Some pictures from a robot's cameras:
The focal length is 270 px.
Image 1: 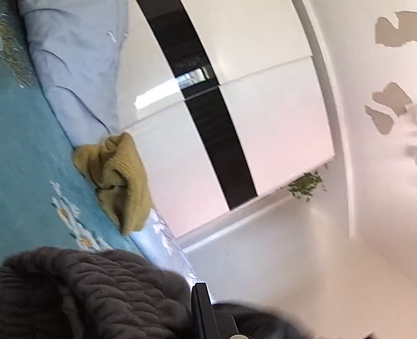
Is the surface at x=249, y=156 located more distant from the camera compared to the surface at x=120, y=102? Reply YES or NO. YES
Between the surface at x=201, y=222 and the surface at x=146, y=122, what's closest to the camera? The surface at x=146, y=122
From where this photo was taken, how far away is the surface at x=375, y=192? 2.34 meters
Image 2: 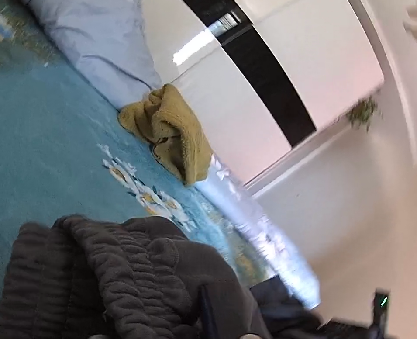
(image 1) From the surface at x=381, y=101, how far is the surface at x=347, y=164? 0.85 meters
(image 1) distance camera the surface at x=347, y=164 2.55 meters
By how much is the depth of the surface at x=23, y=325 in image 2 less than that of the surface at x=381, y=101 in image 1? 1.82 meters
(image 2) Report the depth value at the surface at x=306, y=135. 2.17 meters
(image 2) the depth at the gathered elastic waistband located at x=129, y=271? 0.09 meters
